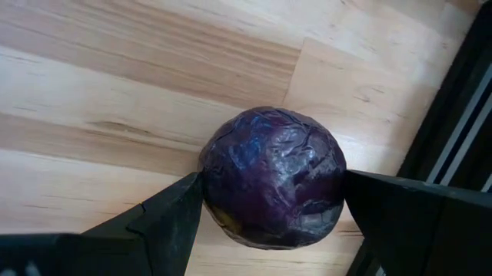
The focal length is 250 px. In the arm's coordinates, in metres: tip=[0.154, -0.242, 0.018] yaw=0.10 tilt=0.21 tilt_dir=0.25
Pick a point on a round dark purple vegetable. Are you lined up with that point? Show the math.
Round dark purple vegetable: at (274, 176)
Where the gripper would land: (275, 181)
Offset right in the picture ~ -0.006 m
Offset up in the picture ~ 0.012 m
Picture right, in the arm's axes = (cos(yaw), sin(yaw)) = (cos(0.10), sin(0.10)) = (0.995, 0.100)
Picture up, in the arm's axes = (-sin(yaw), cos(yaw)) = (-0.100, 0.995)
Move = offset right * picture right + offset up * picture up = -0.006 * (0.995, 0.100) + 0.012 * (-0.100, 0.995) = (-0.007, 0.011) m
New position = tip + move = (0.154, -0.242) + (-0.007, 0.011) = (0.147, -0.231) m
Distance to move = sqrt((-0.007)**2 + 0.011**2) = 0.013 m
Lined up (within 0.02 m)? 0.013 < 0.02, so yes
